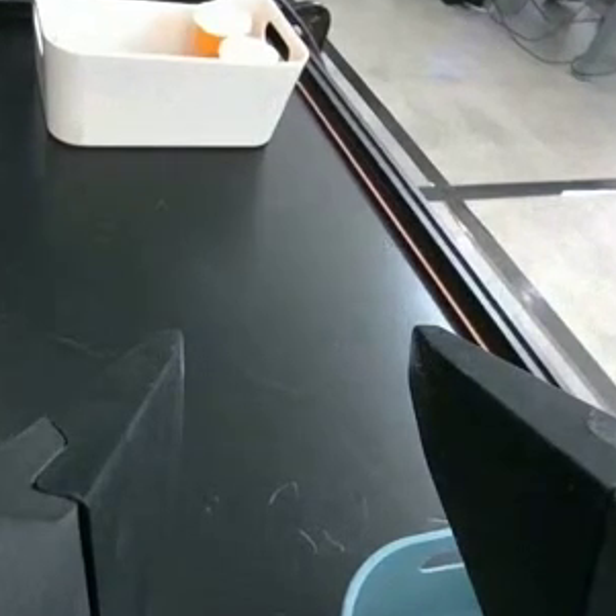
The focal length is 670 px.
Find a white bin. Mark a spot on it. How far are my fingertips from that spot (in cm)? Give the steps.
Where the fingertips would meet: pixel (311, 365), depth: about 10.9 cm
White bin: pixel (136, 93), depth: about 46.3 cm
Ahead = object depth - fingertip depth = 46.3 - 10.9 = 35.4 cm
Right of the fingertips: about -8.7 cm
Down from the fingertips: about -12.8 cm
Total distance = sqrt(ahead^2 + right^2 + down^2) = sqrt(35.4^2 + (-8.7)^2 + (-12.8)^2) = 38.6 cm
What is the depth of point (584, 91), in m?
2.997
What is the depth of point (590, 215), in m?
2.247
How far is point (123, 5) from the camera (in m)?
0.547
